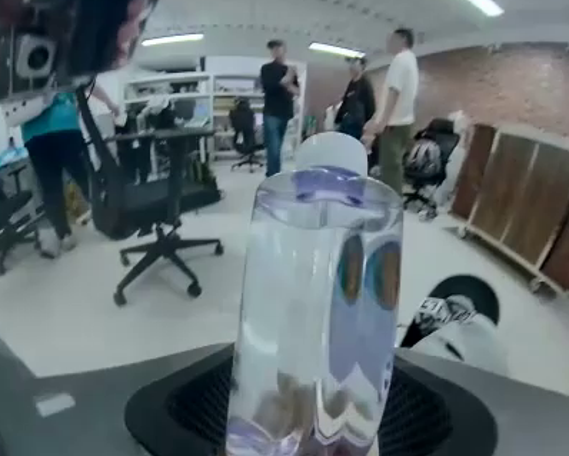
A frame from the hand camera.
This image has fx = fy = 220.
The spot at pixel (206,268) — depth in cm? 130 cm
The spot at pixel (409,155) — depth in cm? 227 cm
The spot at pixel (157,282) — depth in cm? 117 cm
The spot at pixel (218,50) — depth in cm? 435 cm
